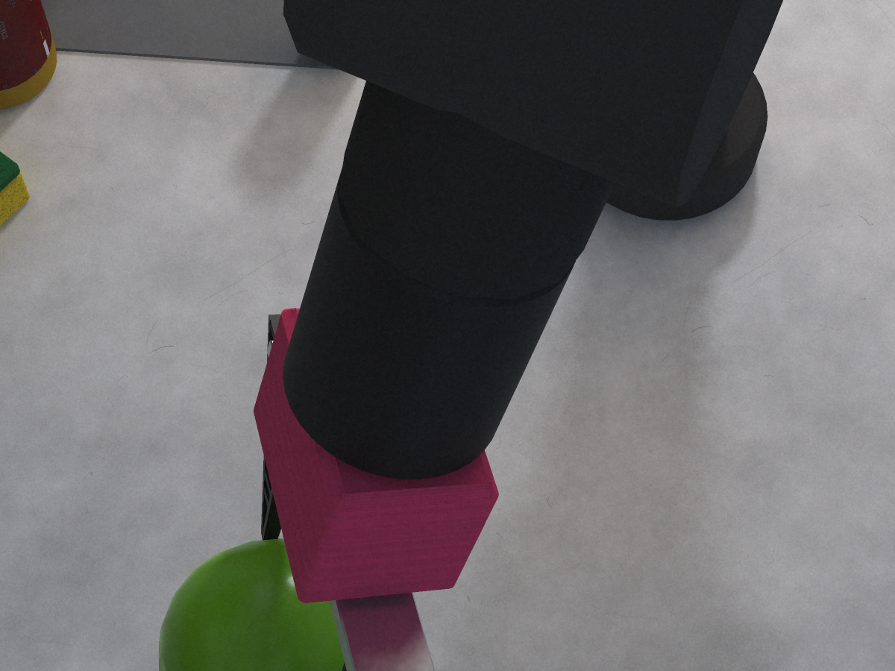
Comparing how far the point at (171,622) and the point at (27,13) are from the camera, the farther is the point at (27,13).
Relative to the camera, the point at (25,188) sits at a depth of 32.9in.
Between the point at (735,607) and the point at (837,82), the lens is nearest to the point at (735,607).
